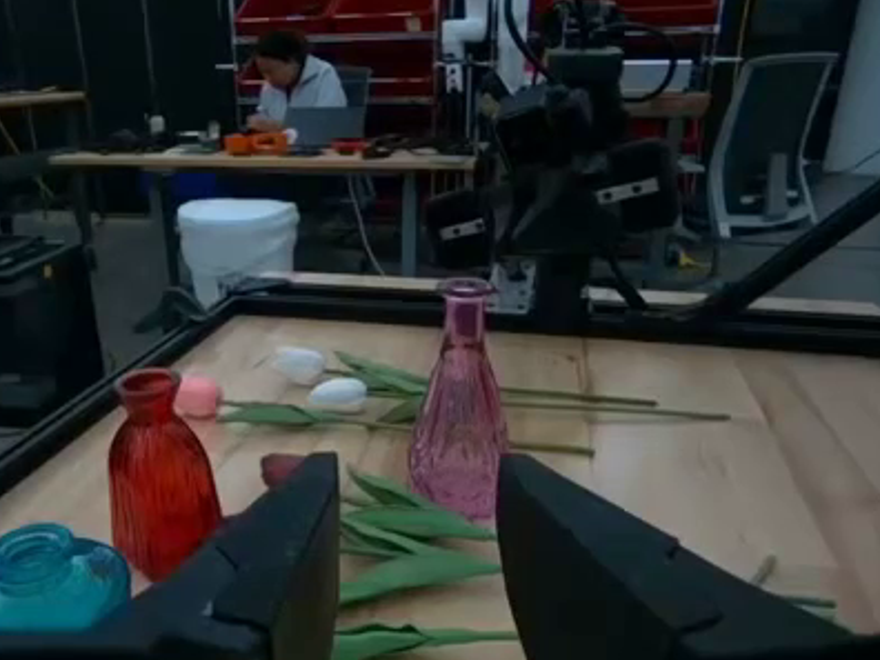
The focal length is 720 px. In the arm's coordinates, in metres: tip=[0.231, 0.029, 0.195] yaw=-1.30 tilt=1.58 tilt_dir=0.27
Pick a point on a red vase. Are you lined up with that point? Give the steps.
Red vase: pixel (163, 481)
Spot straight below the gripper: below the image
Error right in the image ≈ -0.122 m
Error up in the image ≈ 0.260 m
Image right, in the arm's axes = (cos(yaw), sin(yaw)) = (cos(-1.30), sin(-1.30)) = (0.267, -0.964)
Image up, in the arm's axes = (-sin(yaw), cos(yaw)) = (0.964, 0.267)
Move = error right × image right + error up × image up = -0.122 × (0.267, -0.964) + 0.260 × (0.964, 0.267) = (0.218, 0.187) m
New position = tip + move = (0.231, 0.029) + (0.218, 0.187) = (0.449, 0.216) m
Distance to move = √(0.218² + 0.187²) = 0.287 m
Lined up (within 0.02 m)? 0.287 ≥ 0.02, so no
